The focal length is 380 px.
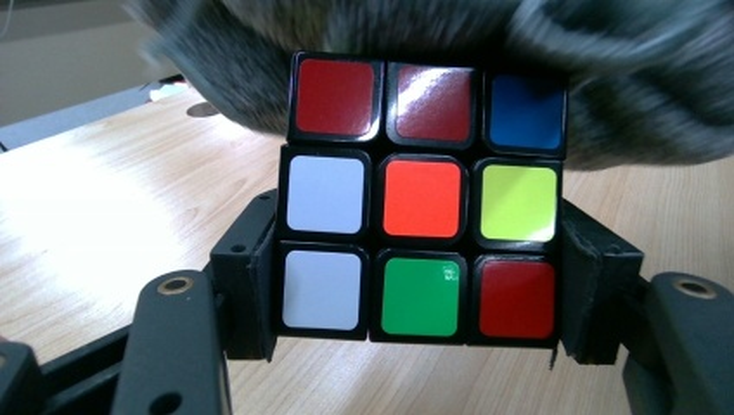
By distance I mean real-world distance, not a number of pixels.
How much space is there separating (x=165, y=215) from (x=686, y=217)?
38.9 centimetres

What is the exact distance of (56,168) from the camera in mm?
347

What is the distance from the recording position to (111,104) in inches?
66.92

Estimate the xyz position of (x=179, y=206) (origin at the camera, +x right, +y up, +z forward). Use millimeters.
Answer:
(-148, 1, 296)

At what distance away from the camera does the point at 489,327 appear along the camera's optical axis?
0.080 m

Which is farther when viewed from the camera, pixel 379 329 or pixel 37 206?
pixel 37 206

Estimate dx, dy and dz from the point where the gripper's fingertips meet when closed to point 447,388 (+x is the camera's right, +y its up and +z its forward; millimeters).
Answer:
(29, -78, 63)

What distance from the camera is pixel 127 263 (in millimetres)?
247

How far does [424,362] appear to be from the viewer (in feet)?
0.615

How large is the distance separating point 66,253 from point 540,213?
0.302 m

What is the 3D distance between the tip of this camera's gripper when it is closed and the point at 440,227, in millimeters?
34

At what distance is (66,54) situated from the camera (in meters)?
1.268

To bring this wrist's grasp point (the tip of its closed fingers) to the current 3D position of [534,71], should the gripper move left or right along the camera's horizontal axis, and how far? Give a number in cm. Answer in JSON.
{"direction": "right", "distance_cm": 2.5}

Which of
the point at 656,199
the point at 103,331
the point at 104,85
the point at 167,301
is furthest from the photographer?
the point at 104,85

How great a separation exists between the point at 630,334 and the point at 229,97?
0.116m

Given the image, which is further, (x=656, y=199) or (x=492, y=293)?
(x=656, y=199)

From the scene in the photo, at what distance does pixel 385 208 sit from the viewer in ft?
0.263

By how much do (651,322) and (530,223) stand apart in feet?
0.089

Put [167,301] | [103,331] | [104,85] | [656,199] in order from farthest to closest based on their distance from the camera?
[104,85]
[656,199]
[103,331]
[167,301]

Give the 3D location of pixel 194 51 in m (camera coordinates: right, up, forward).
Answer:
(-0.049, 0.044, 0.106)

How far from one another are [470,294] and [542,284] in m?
0.016

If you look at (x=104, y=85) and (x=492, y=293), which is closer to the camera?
(x=492, y=293)

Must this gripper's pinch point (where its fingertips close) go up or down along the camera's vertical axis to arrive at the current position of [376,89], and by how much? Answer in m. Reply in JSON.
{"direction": "up", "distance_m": 0.032}

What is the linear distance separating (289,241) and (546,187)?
0.056m

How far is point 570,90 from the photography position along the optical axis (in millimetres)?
82

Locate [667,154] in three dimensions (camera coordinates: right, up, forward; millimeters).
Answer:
(82, 14, 101)

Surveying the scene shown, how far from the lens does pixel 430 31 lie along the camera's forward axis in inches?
3.47
